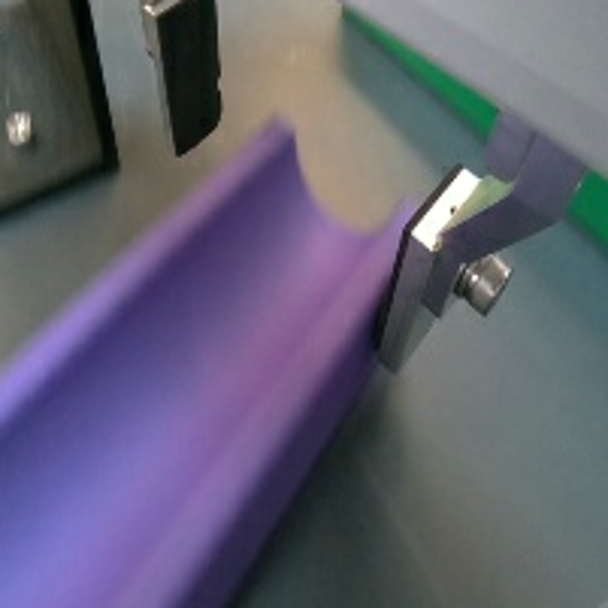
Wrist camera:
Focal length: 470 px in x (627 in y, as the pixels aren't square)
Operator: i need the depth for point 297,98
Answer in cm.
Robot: Approx. 22.3 cm
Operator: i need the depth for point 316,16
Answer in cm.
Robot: Approx. 26.3 cm
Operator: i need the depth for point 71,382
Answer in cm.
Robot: Approx. 11.0 cm
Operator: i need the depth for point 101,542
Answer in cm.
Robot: Approx. 10.3 cm
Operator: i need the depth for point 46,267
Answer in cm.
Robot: Approx. 16.1 cm
